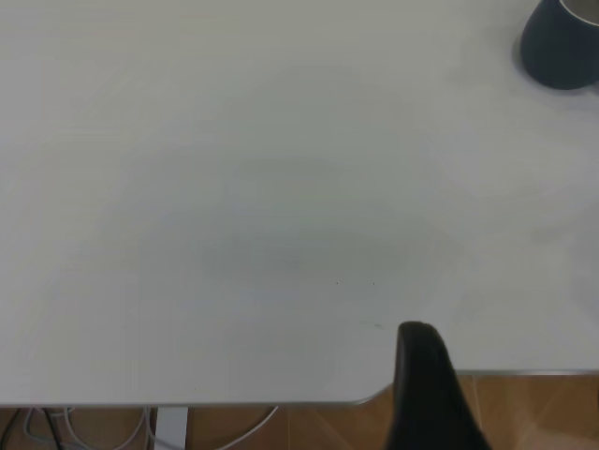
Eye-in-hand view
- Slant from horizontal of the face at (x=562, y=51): 82°
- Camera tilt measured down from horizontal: 64°
